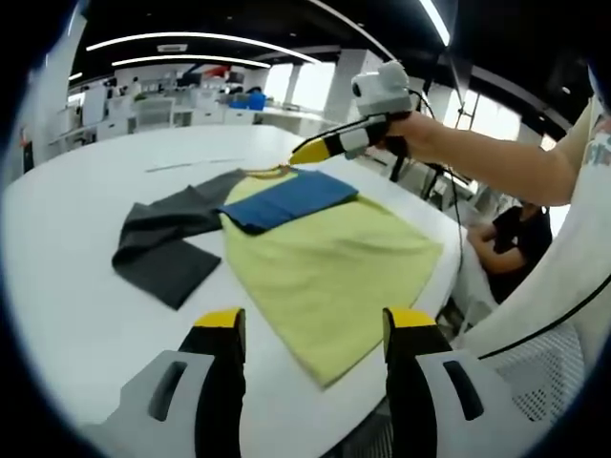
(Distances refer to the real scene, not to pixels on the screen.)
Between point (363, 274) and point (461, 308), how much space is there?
736 mm

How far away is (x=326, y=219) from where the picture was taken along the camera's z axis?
1.151ft

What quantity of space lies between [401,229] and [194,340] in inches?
15.48

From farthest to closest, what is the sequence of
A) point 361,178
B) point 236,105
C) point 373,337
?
point 236,105 → point 361,178 → point 373,337

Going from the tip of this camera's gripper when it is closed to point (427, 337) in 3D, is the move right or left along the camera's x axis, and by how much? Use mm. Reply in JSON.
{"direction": "right", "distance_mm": 53}

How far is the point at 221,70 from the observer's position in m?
4.348

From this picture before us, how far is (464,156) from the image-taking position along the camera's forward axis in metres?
0.210

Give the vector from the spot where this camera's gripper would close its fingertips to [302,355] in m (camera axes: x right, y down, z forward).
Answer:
(-0.008, 0.063, 0.028)

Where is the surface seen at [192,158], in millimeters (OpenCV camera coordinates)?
(-324, -180, 450)

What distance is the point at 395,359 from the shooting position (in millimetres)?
65

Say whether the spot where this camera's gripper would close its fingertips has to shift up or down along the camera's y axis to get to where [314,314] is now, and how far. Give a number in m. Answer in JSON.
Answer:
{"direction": "down", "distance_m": 0.039}

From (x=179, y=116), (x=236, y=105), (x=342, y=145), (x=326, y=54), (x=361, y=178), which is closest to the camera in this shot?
(x=342, y=145)

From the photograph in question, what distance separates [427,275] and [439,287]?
30 millimetres

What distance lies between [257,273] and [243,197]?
174mm

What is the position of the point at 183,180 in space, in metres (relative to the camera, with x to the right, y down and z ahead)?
(-0.269, -0.094, 0.350)

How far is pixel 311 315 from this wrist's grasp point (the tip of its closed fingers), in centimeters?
7.8

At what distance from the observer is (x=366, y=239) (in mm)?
327

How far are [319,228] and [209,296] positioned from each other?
0.196m

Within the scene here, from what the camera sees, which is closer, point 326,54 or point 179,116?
point 179,116

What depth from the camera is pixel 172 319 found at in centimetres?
14.5

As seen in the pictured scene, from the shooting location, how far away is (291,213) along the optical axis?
336 mm

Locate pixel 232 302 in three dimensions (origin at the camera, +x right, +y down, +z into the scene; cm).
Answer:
(-8.2, 7.7, 18.3)

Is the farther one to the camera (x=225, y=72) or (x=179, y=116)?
(x=225, y=72)

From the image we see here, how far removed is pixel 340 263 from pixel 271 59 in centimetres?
716.1

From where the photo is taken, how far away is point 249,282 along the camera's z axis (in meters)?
0.208

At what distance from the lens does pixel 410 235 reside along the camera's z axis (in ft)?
1.226

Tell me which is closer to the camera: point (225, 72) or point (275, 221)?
point (275, 221)
